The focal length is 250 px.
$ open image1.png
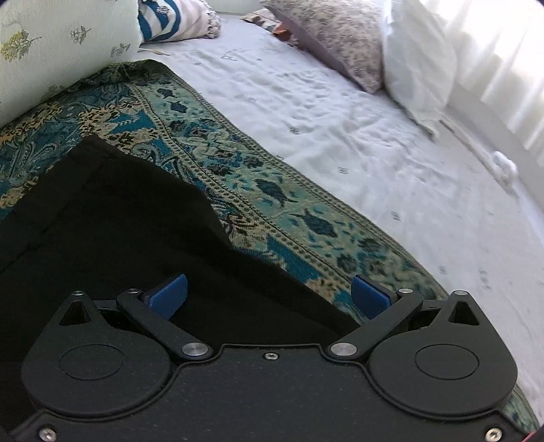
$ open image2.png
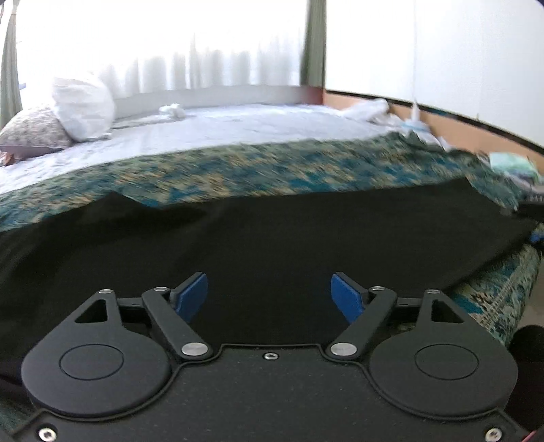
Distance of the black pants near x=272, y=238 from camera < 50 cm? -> Yes.
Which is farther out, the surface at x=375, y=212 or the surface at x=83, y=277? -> The surface at x=375, y=212.
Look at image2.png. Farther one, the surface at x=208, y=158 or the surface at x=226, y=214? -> The surface at x=208, y=158.
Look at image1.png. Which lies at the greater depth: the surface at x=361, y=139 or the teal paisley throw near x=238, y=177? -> The surface at x=361, y=139.
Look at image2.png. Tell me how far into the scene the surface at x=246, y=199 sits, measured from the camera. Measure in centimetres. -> 32.4 cm.
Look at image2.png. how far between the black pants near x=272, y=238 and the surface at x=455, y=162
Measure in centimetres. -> 60.5 cm.
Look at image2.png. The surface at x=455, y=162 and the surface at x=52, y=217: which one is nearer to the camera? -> The surface at x=52, y=217.
